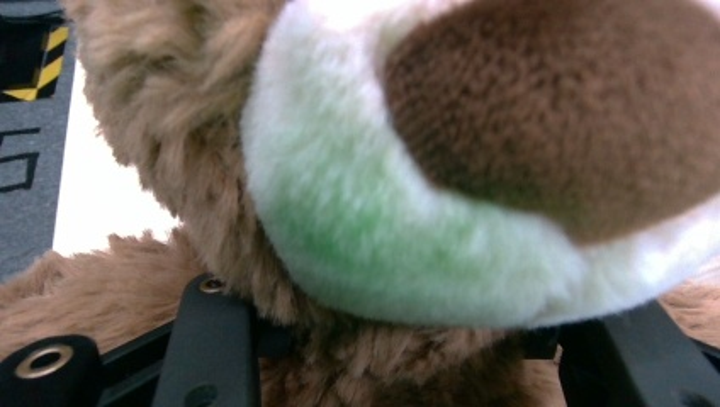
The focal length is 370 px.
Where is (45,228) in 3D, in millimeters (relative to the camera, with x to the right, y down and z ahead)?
(-759, 62, 883)

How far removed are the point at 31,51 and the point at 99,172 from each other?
52.50 inches

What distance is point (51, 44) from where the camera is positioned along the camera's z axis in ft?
3.94

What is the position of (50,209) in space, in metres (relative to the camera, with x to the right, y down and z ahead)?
(-0.768, 0.017, 0.909)

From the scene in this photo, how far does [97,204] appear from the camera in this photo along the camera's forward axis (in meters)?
0.25

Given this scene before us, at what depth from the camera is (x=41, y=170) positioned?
0.96 m

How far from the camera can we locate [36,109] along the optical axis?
106.1 centimetres

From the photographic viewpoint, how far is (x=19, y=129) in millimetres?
1018

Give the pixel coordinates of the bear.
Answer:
(408, 170)

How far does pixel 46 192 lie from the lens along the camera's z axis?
3.053 ft

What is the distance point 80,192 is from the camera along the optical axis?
25.6 cm

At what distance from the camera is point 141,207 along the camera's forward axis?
0.26 meters
